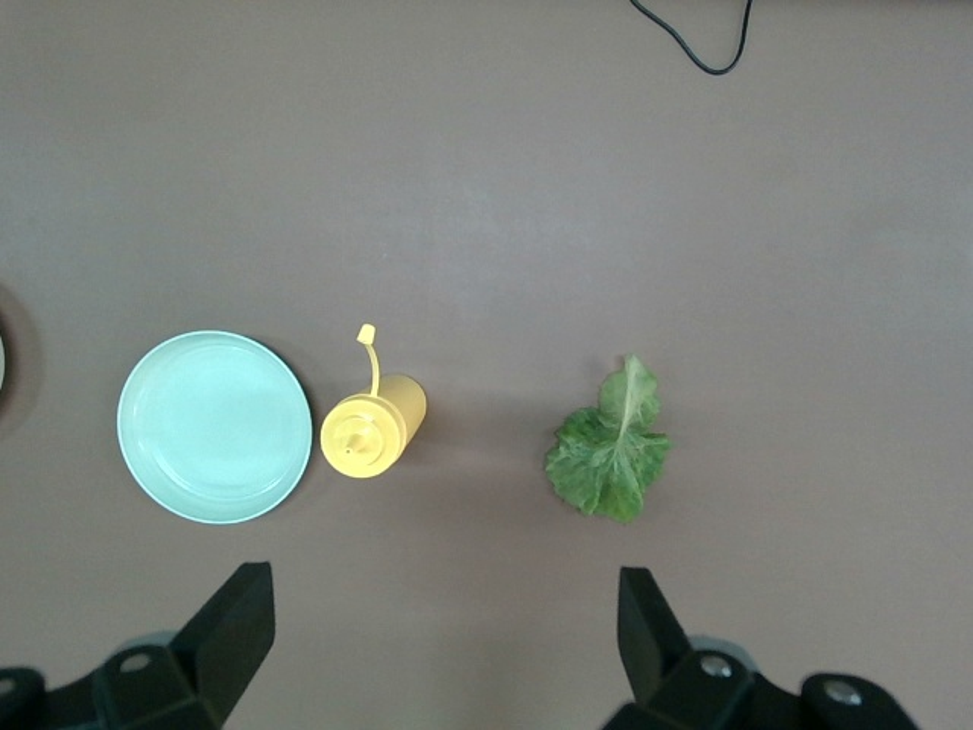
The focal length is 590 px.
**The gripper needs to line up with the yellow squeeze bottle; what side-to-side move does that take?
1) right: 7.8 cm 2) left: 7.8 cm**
2

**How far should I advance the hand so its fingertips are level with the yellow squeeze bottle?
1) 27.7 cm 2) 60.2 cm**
1

